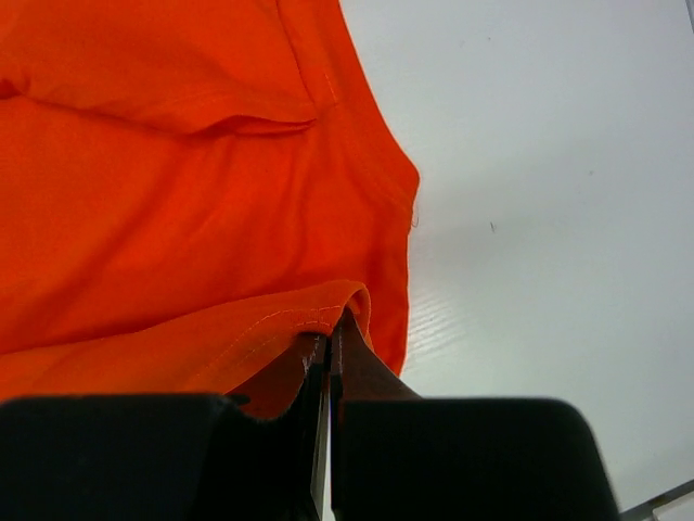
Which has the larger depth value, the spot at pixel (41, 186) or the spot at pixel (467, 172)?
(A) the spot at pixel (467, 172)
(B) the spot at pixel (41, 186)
A
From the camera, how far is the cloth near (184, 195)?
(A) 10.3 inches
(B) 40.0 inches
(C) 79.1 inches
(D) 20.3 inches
A
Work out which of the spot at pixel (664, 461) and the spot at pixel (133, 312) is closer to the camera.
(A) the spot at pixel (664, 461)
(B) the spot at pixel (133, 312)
B
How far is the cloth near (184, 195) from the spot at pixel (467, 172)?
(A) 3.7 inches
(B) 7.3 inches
B
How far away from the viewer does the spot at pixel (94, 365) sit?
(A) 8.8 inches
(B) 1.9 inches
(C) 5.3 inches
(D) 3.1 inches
A
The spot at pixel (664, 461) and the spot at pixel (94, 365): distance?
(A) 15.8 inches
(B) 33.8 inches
A
